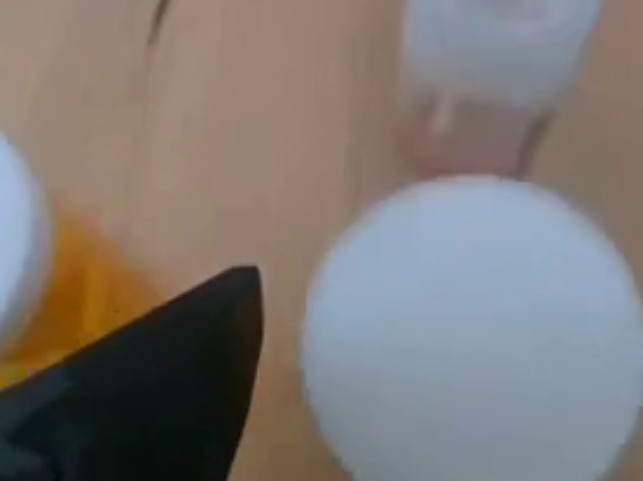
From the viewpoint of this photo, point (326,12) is 19 centimeters away.
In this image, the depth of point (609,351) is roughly 9 centimeters.
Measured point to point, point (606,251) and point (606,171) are 8 centimeters apart.
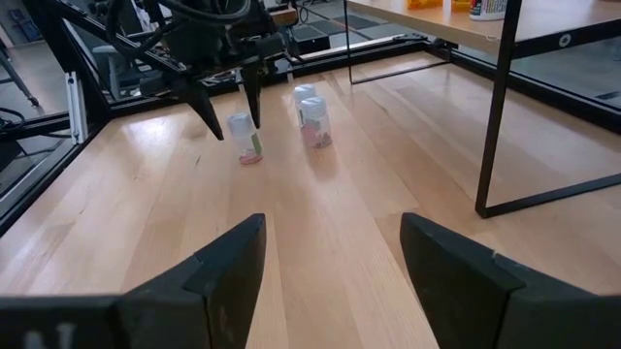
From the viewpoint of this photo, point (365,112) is 49 centimeters away.
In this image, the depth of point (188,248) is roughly 30 centimeters.
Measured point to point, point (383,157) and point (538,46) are 20 centimeters apart.
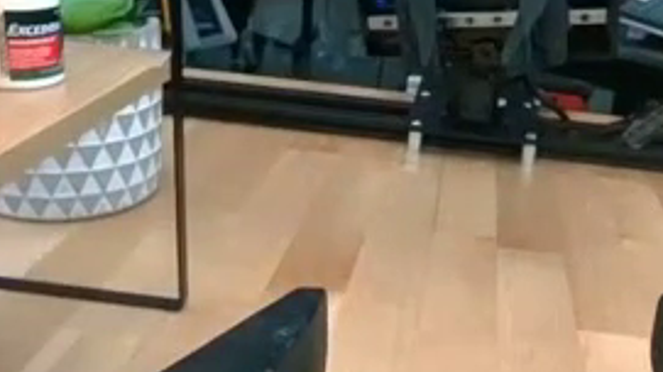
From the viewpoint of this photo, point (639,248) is 57 centimeters away.
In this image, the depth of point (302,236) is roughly 56 centimeters.
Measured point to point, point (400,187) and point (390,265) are 14 centimeters apart.
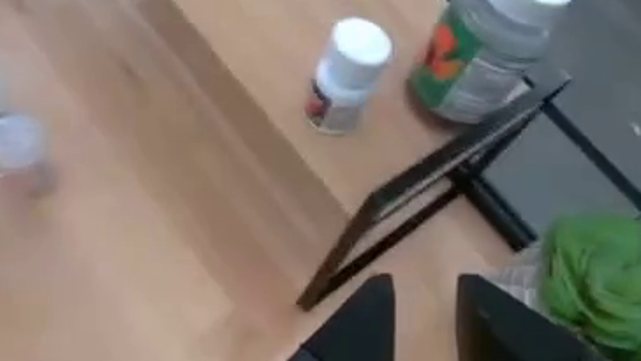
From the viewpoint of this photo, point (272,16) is 38 centimeters away.
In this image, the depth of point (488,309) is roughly 9 centimeters.
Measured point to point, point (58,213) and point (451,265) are 31 centimeters apart.
